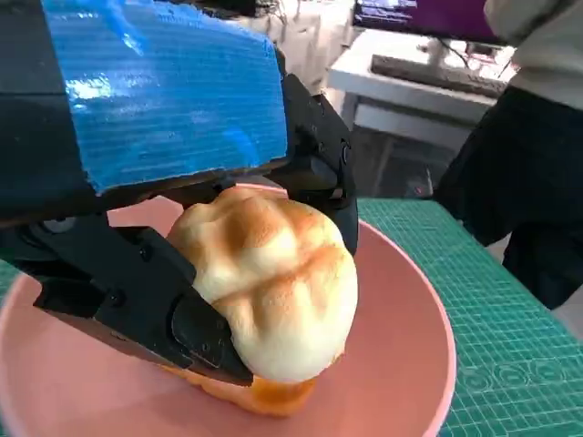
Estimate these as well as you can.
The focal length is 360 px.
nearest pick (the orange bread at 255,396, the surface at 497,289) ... The orange bread at 255,396
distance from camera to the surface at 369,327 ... 216 mm
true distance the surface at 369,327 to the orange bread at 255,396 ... 80 mm
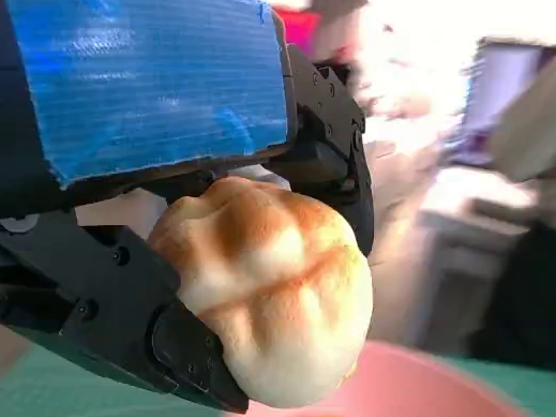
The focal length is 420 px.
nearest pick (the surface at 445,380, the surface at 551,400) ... The surface at 445,380
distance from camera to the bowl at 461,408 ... 284 mm
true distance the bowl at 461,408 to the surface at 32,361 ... 347 mm
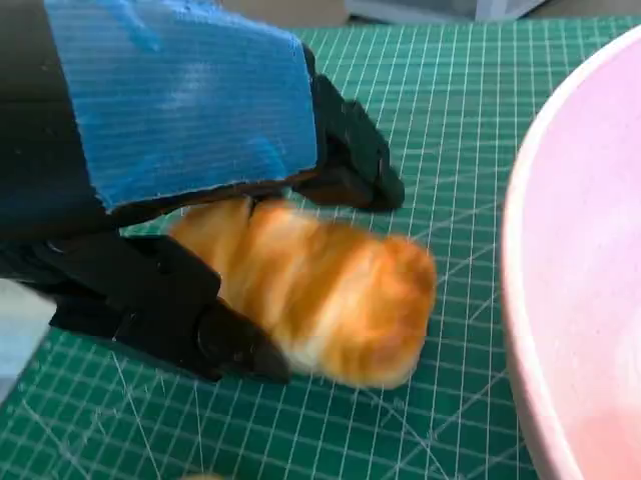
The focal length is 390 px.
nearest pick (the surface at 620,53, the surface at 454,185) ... The surface at 620,53
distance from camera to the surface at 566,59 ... 241 mm
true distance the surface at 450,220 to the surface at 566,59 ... 145 mm
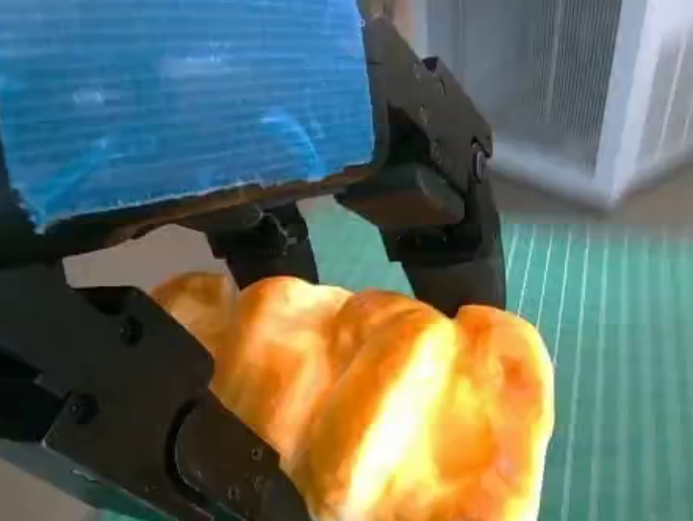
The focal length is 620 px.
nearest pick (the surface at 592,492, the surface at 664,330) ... The surface at 592,492
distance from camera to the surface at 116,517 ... 231 mm
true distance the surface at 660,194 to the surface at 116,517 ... 1477 mm
